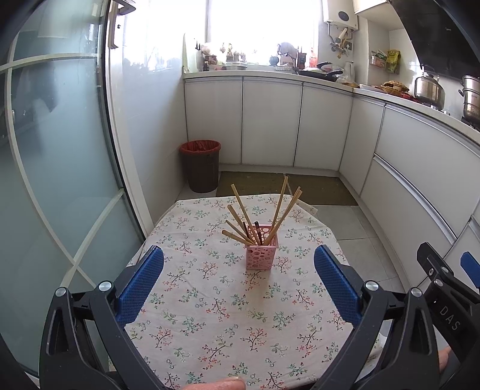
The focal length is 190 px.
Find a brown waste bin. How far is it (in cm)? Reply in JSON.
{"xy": [199, 154], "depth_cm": 105.8}
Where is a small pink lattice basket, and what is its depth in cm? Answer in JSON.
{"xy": [260, 256], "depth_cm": 43.1}
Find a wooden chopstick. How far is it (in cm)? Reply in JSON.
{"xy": [297, 193], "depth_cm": 42.2}
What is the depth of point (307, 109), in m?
1.128
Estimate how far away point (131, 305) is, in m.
0.067
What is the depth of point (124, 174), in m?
0.422
